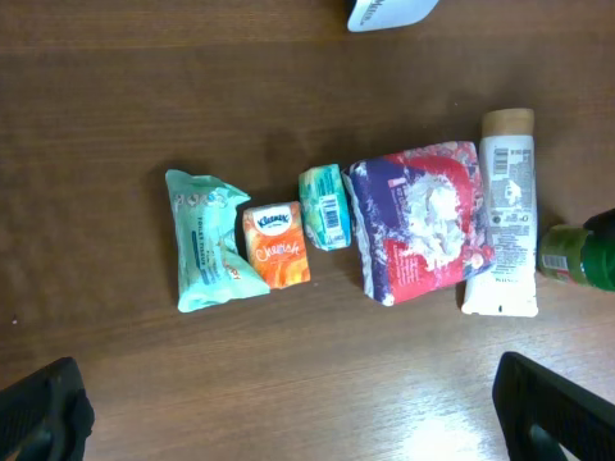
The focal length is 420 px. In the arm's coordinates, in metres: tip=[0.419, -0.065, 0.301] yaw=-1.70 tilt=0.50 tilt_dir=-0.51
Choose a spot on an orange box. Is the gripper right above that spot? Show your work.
Orange box: pixel (272, 223)
Spot straight below the gripper: (228, 272)
Gap right in the picture ≈ 0.041 m
Gap up in the picture ≈ 0.044 m
Picture right, in the arm's axes = (cos(yaw), sin(yaw)) = (cos(-1.70), sin(-1.70)) = (-0.129, -0.992)
Picture up, in the arm's axes = (-sin(yaw), cos(yaw)) = (0.992, -0.129)
Move = gap right × picture right + gap up × picture up = 0.041 × (-0.129, -0.992) + 0.044 × (0.992, -0.129) = (0.038, -0.046) m
Target = tip + move = (0.419, -0.065) + (0.038, -0.046) = (0.457, -0.111) m
Distance to move = √(0.038² + (-0.046)²) = 0.060 m
Lined up (within 0.02 m)? 0.060 ≥ 0.02, so no
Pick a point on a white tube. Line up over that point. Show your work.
White tube: pixel (500, 293)
Spot straight below the gripper: (228, 272)
Gap right in the picture ≈ 0.283 m
Gap up in the picture ≈ -0.028 m
Picture right, in the arm's axes = (cos(yaw), sin(yaw)) = (cos(-1.70), sin(-1.70)) = (-0.129, -0.992)
Picture up, in the arm's axes = (-sin(yaw), cos(yaw)) = (0.992, -0.129)
Move = gap right × picture right + gap up × picture up = 0.283 × (-0.129, -0.992) + (-0.028) × (0.992, -0.129) = (-0.064, -0.277) m
Target = tip + move = (0.419, -0.065) + (-0.064, -0.277) = (0.355, -0.342) m
Distance to move = √((-0.064)² + (-0.277)²) = 0.284 m
Already lined up (within 0.02 m)? 0.284 ≥ 0.02, so no
